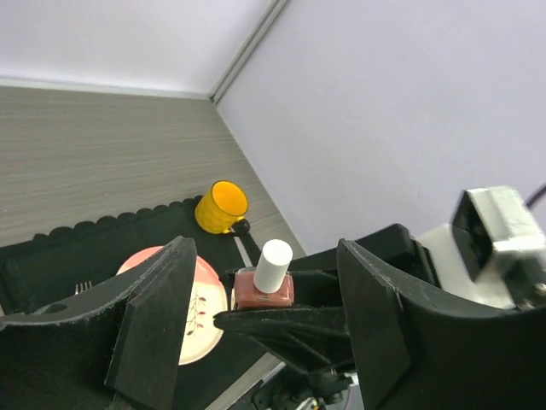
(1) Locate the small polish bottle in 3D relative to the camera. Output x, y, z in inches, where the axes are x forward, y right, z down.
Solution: (7.3, -0.2, 1.7)
